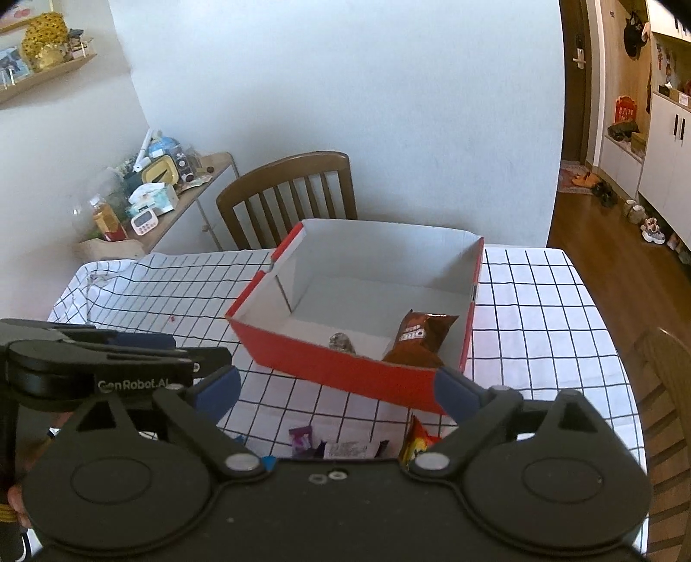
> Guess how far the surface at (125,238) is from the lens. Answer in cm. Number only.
76.7
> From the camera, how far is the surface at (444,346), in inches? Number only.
15.8
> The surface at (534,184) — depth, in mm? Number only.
1020
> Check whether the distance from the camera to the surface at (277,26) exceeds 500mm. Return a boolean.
true
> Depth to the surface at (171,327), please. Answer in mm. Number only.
537
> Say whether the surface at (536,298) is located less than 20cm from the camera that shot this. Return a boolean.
false
